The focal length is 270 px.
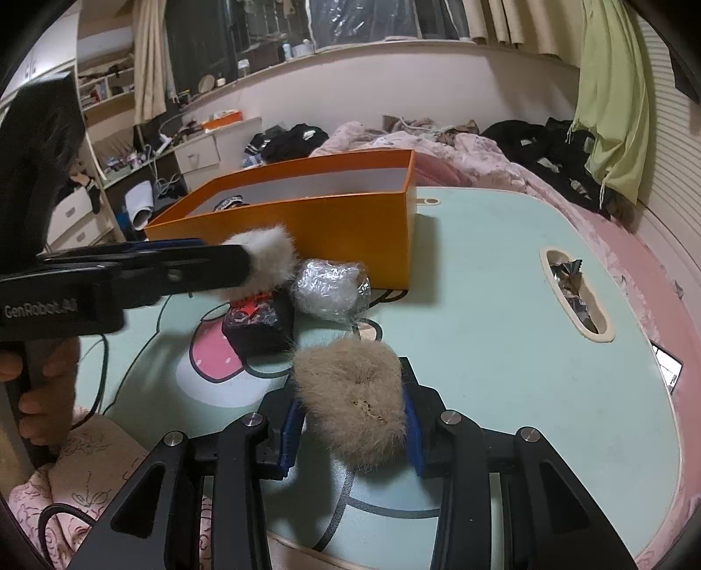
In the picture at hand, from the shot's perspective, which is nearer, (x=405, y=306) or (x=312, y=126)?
(x=405, y=306)

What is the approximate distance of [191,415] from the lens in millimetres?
128

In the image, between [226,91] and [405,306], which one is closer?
[405,306]

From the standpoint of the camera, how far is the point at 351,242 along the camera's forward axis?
16.4 centimetres

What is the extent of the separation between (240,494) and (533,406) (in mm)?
131

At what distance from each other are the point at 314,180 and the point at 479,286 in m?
0.20

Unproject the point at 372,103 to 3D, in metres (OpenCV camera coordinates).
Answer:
(0.106, -0.933, 1.071)

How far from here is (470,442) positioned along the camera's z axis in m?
0.06

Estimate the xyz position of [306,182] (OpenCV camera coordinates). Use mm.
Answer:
(-47, -122, 269)

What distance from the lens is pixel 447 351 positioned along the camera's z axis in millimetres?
142

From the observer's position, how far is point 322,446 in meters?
0.11

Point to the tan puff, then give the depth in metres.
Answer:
(350, 407), 0.093 metres

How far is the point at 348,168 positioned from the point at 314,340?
179mm

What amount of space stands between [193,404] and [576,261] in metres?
0.29

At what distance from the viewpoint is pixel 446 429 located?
0.230ft

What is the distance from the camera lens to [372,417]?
9.2cm

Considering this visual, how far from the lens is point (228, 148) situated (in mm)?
1169

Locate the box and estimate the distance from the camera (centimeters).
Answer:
(306, 219), 15.9 centimeters
